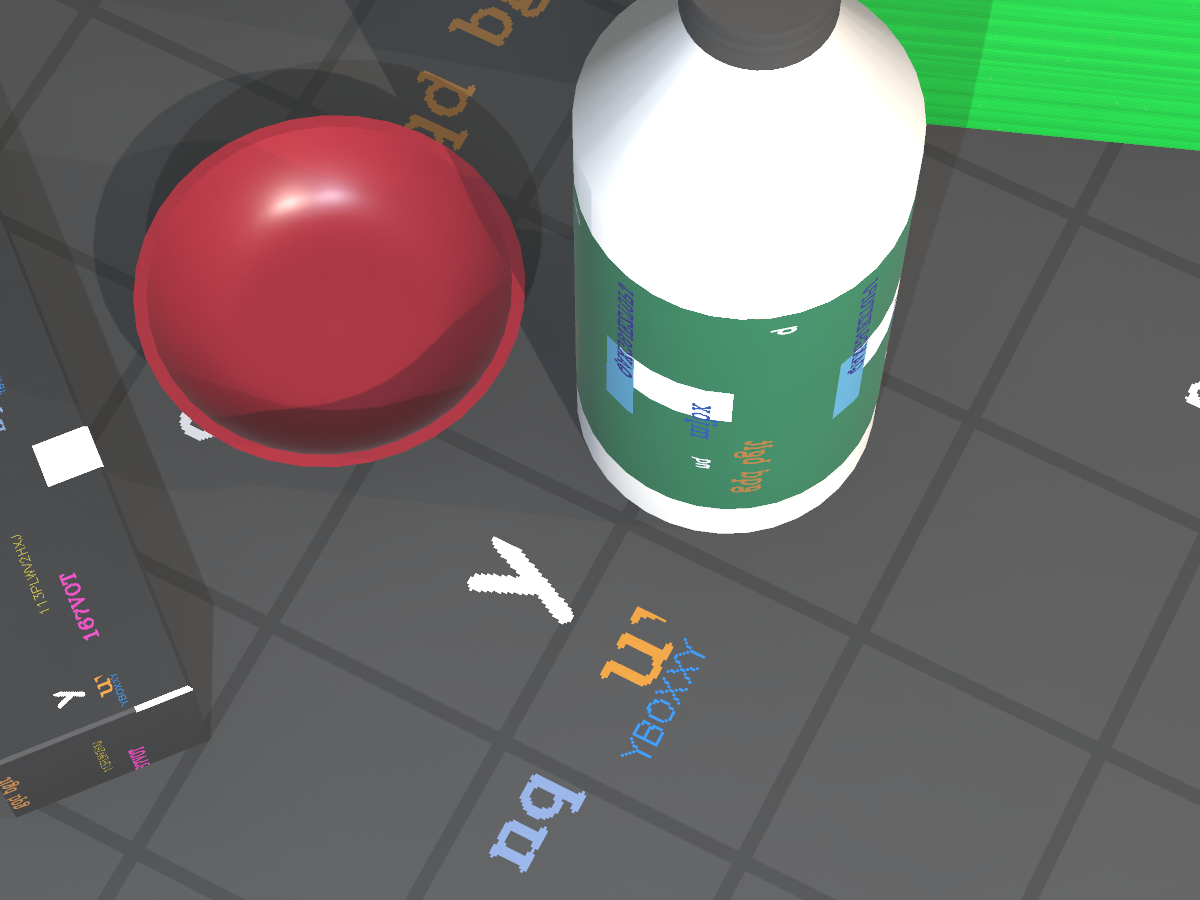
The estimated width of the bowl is 3.5 inches.
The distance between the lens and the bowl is 30.7 inches.
